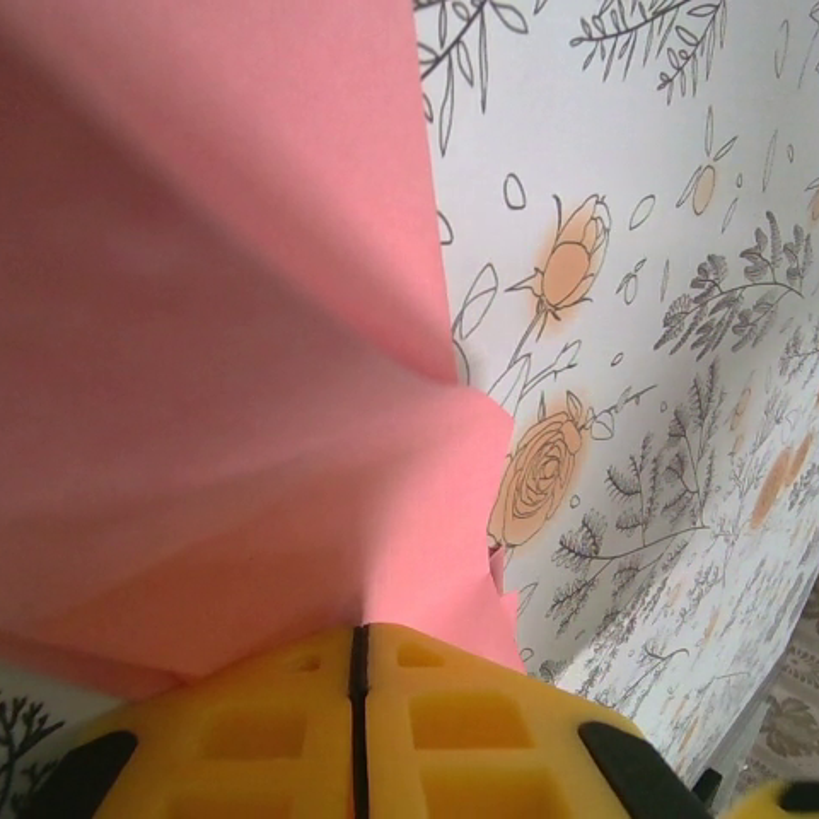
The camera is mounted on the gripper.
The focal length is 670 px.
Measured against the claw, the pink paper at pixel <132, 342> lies left.
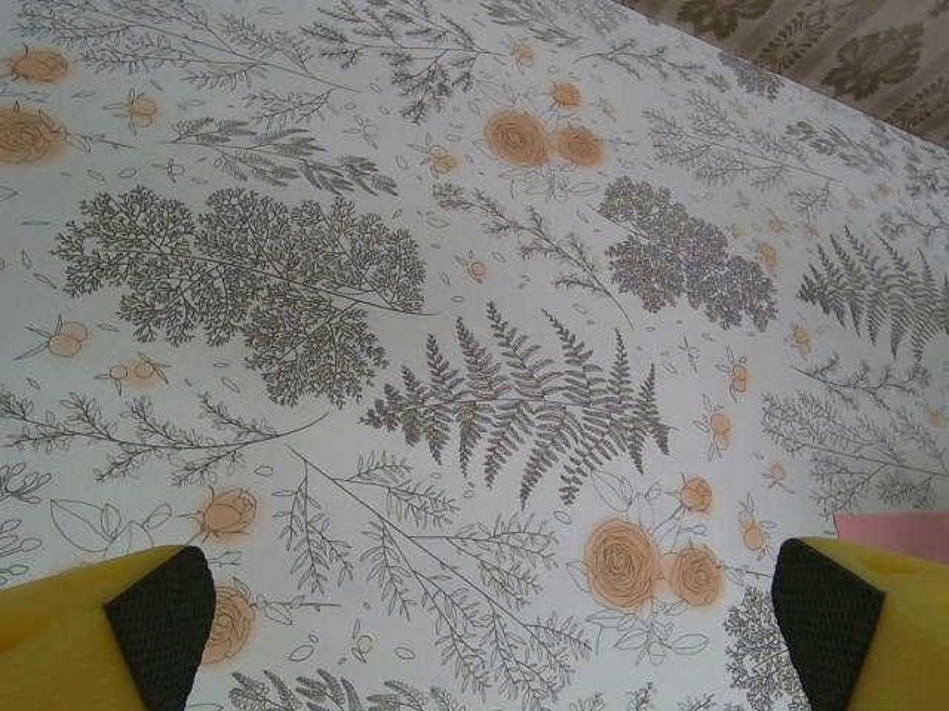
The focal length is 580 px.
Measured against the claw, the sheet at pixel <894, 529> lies right.
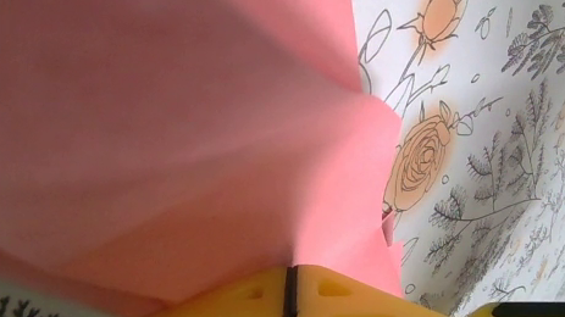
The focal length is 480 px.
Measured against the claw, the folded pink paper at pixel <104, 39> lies left.
